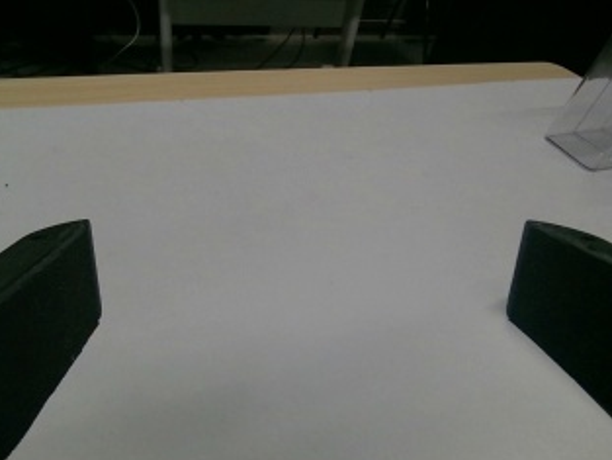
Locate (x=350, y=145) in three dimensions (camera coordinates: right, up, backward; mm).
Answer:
(39, 75, -381)

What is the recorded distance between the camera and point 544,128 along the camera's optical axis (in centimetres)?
46.5

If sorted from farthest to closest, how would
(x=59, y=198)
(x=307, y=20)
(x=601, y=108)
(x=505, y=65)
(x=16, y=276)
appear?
(x=307, y=20) > (x=505, y=65) > (x=601, y=108) > (x=59, y=198) > (x=16, y=276)

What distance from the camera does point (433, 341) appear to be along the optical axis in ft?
0.813

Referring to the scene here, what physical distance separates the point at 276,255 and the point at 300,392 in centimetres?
9.1

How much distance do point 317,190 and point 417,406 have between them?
16.9 centimetres

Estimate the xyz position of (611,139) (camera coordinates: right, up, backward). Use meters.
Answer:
(0.278, 0.082, -0.406)

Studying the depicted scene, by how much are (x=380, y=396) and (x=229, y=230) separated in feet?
0.454

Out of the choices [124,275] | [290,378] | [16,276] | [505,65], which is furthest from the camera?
[505,65]

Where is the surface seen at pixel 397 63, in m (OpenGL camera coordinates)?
(0.472, 0.862, -2.236)

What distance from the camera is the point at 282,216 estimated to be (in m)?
0.301

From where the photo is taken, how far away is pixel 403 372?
0.756 ft

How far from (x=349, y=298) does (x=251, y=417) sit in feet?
0.304

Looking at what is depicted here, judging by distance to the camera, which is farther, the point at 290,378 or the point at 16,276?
the point at 290,378

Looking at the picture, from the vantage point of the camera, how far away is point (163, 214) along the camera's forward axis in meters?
0.283

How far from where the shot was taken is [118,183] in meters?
0.297

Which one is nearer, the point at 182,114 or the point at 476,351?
the point at 476,351

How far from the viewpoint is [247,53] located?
2024mm

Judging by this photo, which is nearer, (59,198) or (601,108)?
(59,198)

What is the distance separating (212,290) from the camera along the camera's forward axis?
0.246 m

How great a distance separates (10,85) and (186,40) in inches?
72.02

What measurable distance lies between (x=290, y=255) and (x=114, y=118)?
20.6cm

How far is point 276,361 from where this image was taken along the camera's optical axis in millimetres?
222
